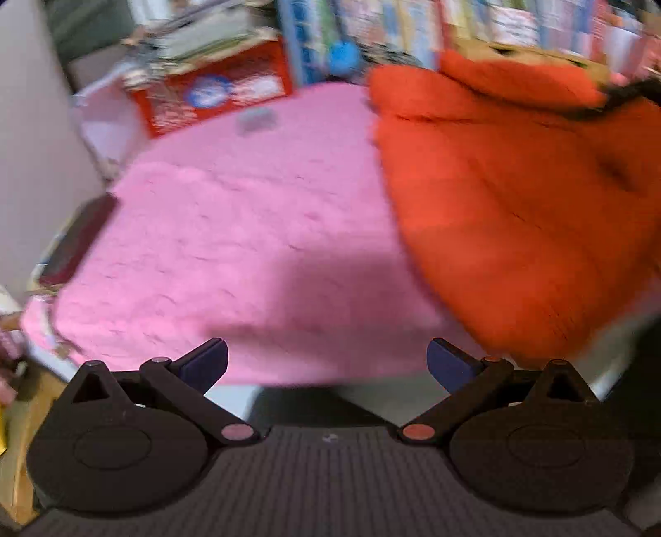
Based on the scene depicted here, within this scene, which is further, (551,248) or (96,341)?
(96,341)

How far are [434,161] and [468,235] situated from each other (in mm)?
96

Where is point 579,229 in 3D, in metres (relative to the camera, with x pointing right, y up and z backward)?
(0.188, 0.029, -0.175)

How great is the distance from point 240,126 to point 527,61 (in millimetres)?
660

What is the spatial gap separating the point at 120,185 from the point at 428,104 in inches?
20.12

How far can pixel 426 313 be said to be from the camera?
0.186 m

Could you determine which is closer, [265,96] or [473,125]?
[473,125]

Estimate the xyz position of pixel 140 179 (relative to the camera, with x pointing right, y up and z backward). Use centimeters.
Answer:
(-31.4, 14.7, -42.9)

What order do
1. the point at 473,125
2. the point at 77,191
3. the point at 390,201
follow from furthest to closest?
the point at 77,191
the point at 473,125
the point at 390,201

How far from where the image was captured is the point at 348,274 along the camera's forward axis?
0.713 ft

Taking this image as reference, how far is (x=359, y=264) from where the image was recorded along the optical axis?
0.222 metres

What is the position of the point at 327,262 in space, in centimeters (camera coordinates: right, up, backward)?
(-0.2, 0.4, -22.9)

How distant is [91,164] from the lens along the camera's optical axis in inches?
16.64

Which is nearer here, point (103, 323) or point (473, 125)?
point (103, 323)

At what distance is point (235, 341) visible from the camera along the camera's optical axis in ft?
0.661

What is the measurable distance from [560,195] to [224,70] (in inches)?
24.34

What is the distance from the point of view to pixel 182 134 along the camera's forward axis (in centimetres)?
56.1

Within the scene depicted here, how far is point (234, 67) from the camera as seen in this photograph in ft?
1.679

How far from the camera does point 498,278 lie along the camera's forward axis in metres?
0.166

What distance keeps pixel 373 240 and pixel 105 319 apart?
10.02 inches

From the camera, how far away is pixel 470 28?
0.507 metres

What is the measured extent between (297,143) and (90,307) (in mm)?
317

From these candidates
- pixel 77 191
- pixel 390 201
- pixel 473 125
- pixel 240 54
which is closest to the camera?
pixel 390 201
